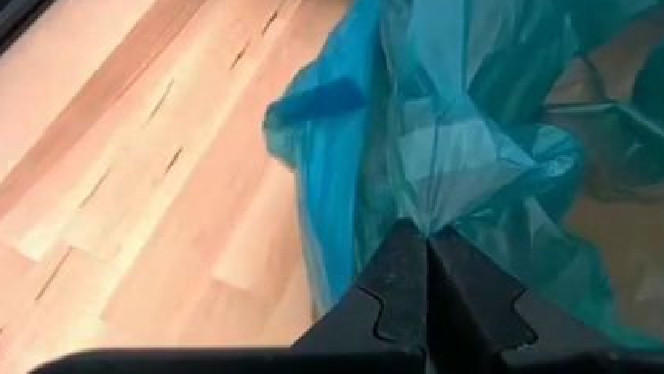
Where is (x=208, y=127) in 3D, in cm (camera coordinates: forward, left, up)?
(36.0, 8.2, 4.1)

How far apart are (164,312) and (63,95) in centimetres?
15.5

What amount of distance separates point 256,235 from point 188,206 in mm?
46

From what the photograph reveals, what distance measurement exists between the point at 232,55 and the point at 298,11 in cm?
6.8

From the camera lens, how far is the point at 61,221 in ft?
1.05

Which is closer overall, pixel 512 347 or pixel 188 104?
pixel 512 347

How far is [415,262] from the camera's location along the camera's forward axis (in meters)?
0.08

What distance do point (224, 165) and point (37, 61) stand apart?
0.449 ft

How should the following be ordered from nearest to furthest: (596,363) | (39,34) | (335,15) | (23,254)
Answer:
(596,363) → (23,254) → (39,34) → (335,15)

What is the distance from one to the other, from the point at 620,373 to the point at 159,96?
35.9cm

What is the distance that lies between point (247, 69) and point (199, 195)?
4.01 inches

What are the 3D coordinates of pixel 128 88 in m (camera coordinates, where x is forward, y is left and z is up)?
(0.356, 0.134, 0.066)

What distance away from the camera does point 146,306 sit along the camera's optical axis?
0.31 metres

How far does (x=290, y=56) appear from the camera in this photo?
39.3cm

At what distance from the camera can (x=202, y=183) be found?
345mm

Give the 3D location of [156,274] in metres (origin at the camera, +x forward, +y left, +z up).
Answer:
(0.320, 0.102, -0.051)

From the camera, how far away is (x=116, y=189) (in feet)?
1.09

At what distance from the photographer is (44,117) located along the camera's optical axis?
1.110 feet

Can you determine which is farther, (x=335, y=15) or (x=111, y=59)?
(x=335, y=15)

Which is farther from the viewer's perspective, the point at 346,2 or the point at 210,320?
the point at 346,2

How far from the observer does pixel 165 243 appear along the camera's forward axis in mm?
327

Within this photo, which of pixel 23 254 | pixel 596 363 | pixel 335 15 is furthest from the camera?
pixel 335 15

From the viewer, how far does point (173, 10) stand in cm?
38.5
